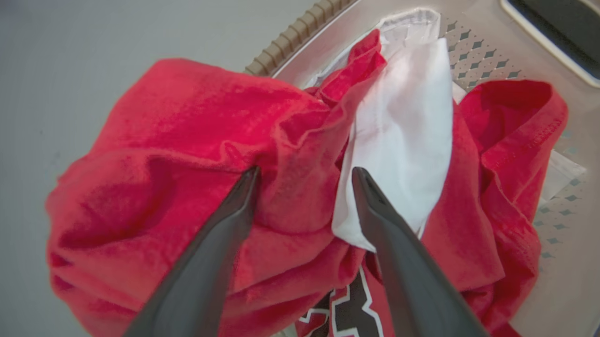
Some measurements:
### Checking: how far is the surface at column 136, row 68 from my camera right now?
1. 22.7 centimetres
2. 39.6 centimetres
1. 22.7 centimetres

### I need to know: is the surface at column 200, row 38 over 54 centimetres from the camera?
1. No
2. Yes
1. No

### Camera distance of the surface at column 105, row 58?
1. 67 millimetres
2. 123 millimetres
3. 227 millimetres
3. 227 millimetres

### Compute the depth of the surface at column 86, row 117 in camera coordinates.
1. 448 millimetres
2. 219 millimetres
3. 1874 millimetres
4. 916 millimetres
2. 219 millimetres

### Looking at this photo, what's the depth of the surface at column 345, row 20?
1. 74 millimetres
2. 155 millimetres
2. 155 millimetres

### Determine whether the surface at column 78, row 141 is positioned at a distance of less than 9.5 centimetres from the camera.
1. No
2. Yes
1. No

